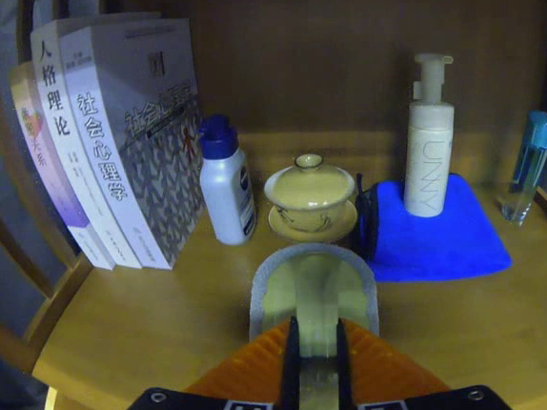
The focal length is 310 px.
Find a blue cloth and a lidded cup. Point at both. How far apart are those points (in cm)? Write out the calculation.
Blue cloth: at (437, 240), depth ~ 26.7 cm
Lidded cup: at (310, 195), depth ~ 26.2 cm
Gap in the image plane ~ 12.5 cm
Depth gap = 26.7 - 26.2 = 0.5 cm
Total distance = sqrt(gap in the image plane**2 + depth gap**2) = sqrt(12.5**2 + 0.5**2) = 12.5 cm
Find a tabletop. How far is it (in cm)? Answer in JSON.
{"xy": [155, 321], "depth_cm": 21.2}
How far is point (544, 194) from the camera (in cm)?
32.1
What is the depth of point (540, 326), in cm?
18.4
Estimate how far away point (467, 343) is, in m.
0.19
